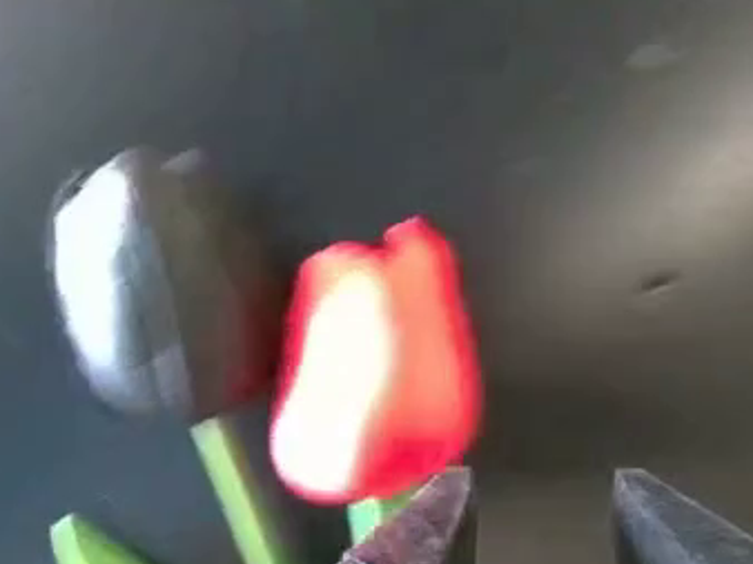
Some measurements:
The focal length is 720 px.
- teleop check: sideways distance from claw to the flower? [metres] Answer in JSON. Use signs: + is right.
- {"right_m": -0.025}
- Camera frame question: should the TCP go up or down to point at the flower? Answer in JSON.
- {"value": "up"}
